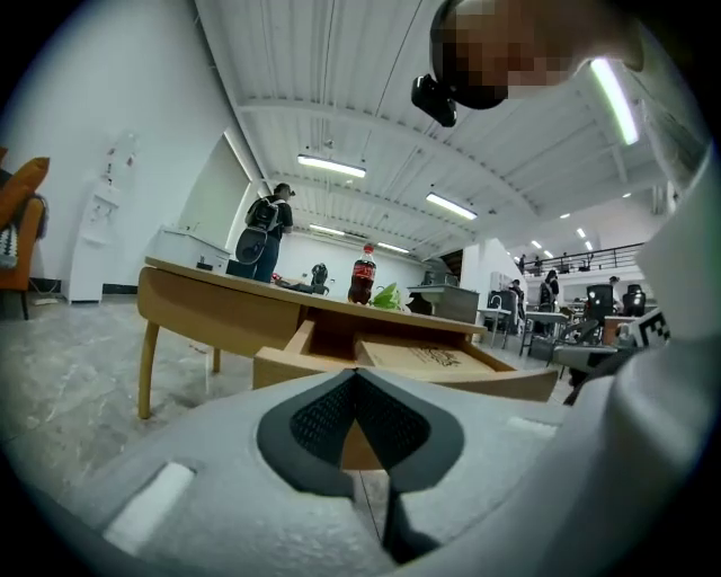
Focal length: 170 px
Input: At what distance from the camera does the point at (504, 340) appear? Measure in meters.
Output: Its depth is about 2.979 meters.
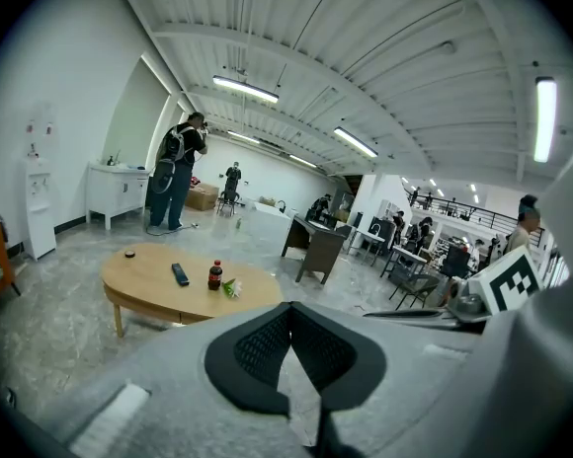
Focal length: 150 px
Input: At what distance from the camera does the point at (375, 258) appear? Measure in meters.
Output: Its depth is about 3.675 meters.
